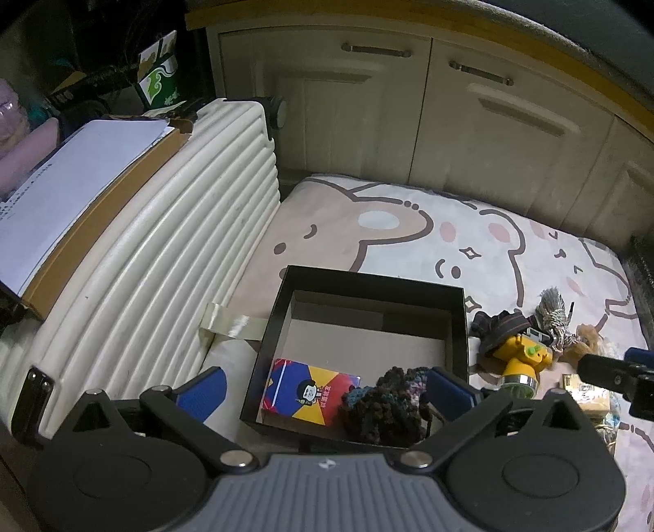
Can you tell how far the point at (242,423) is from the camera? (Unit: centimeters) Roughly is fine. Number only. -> 30
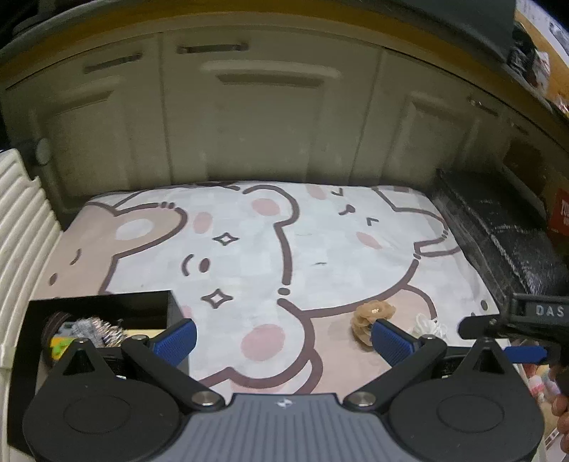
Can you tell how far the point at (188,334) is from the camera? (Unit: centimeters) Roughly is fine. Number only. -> 12
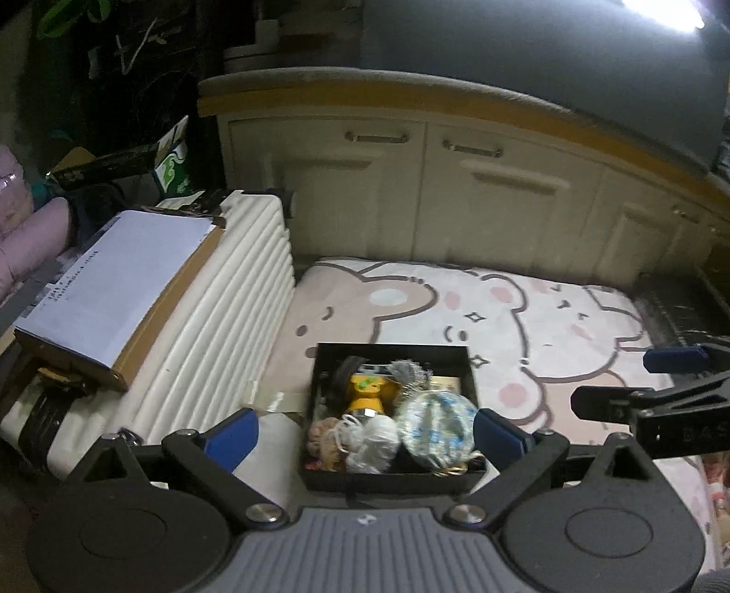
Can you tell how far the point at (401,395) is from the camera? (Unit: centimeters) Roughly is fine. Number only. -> 40
